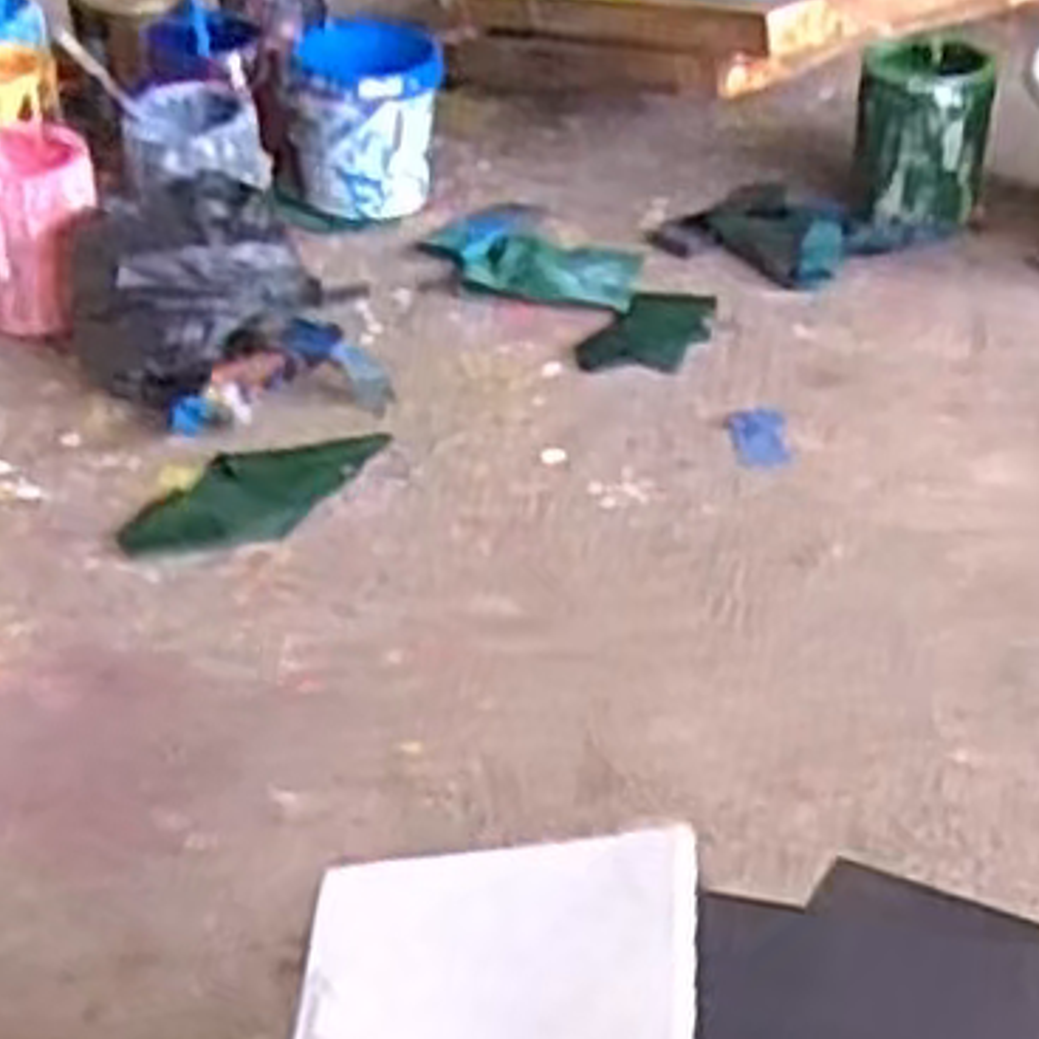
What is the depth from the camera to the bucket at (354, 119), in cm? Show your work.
Edge pixels: (360, 15), (360, 226)
Actual size across the view ≈ 17.5 cm
Size in pixels = 226 − 15 = 211 px
Focal length ≈ 1860 px
Distance = focal length × actual size ÷ size in pixels = 1860 × 17.5 ÷ 211 = 154.3 cm
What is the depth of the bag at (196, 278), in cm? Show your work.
Edge pixels: (71, 340), (289, 229)
Actual size across the view ≈ 17.8 cm
Size in pixels = √((289 − 71)² + (340 − 229)²) = 245 px
Distance = focal length × actual size ÷ size in pixels = 1860 × 17.8 ÷ 245 = 135.1 cm
